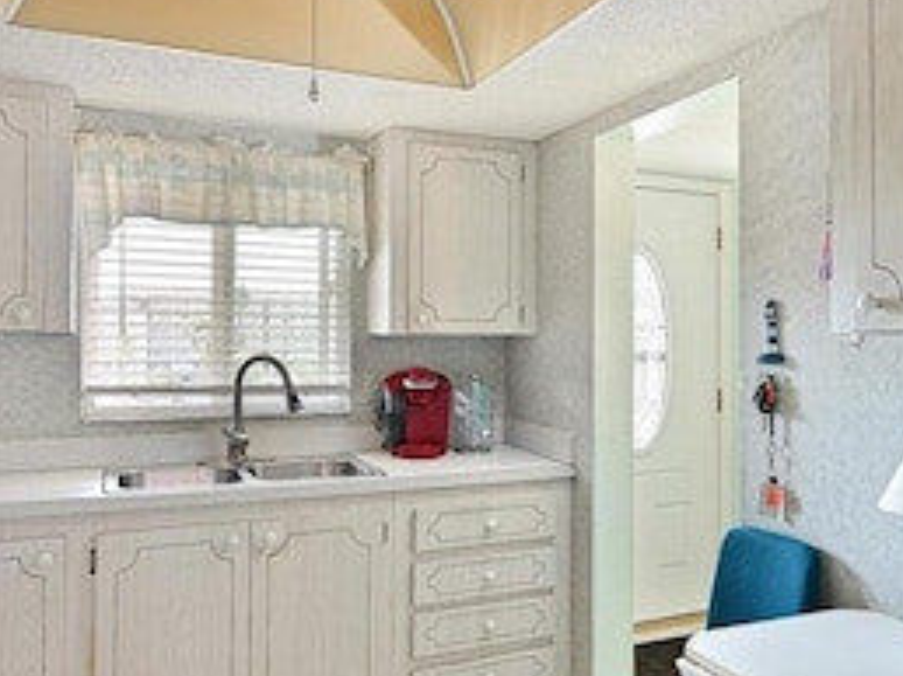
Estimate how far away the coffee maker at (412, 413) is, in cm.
362.3
